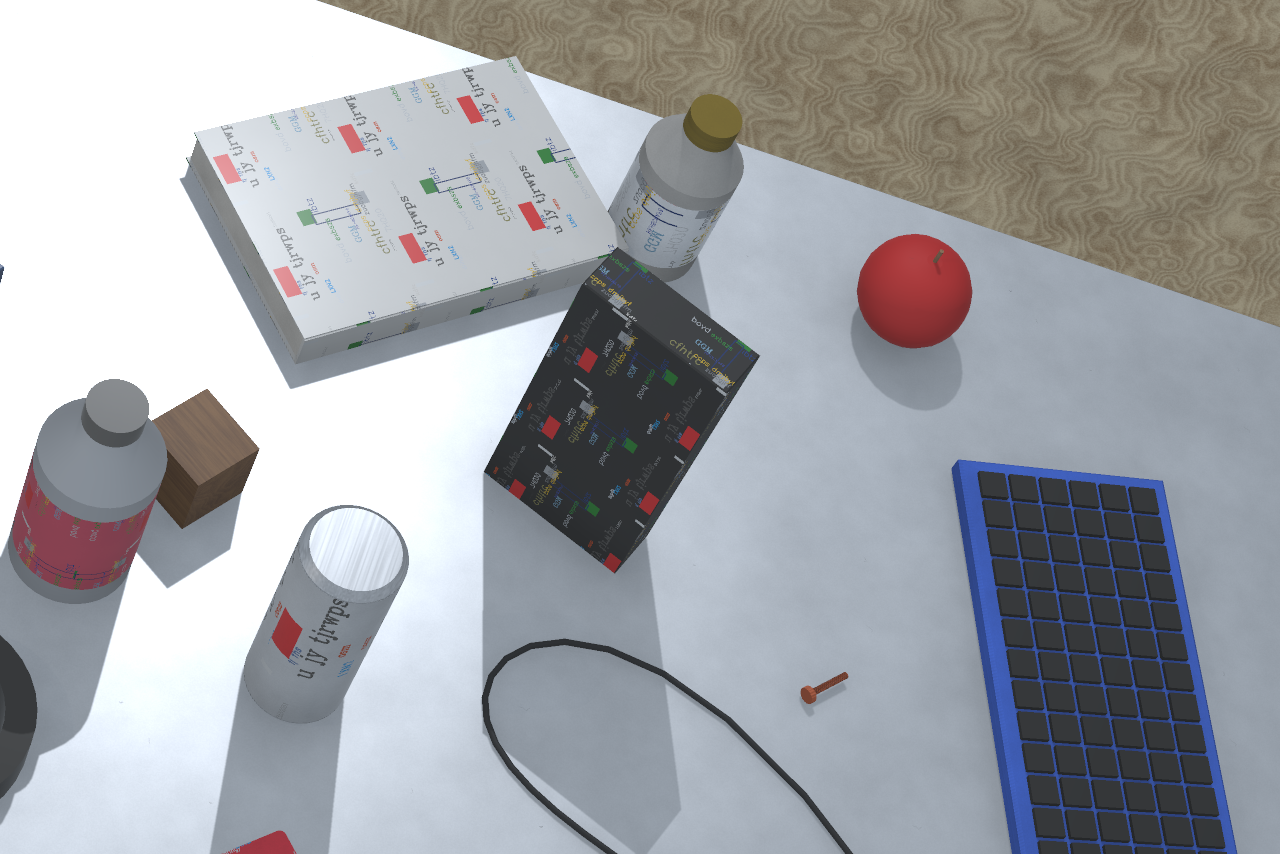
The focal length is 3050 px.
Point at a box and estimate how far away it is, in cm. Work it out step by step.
Location: (619, 409)
Edge pixels: (541, 363), (694, 459)
Span in the image = sqrt((694 - 541)^2 + (459 - 363)^2) = 181 px
True span: about 9.4 cm
Depth = focal length * true span / span in the image = 3050 * 9.4 / 181 = 158.4 cm
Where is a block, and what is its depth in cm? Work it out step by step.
Location: (202, 458)
Edge pixels: (169, 410), (225, 502)
Span in the image = sqrt((225 - 169)^2 + (502 - 410)^2) = 108 px
True span: about 5.7 cm
Depth = focal length * true span / span in the image = 3050 * 5.7 / 108 = 161.0 cm
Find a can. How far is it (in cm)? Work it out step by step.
Location: (325, 613)
Edge pixels: (276, 590), (373, 638)
Span in the image = sqrt((373 - 276)^2 + (638 - 590)^2) = 108 px
True span: about 5.2 cm
Depth = focal length * true span / span in the image = 3050 * 5.2 / 108 = 146.9 cm
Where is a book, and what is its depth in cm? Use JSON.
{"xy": [403, 206], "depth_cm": 169.1}
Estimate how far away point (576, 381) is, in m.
1.549
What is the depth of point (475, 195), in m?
1.711
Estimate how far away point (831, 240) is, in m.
1.809
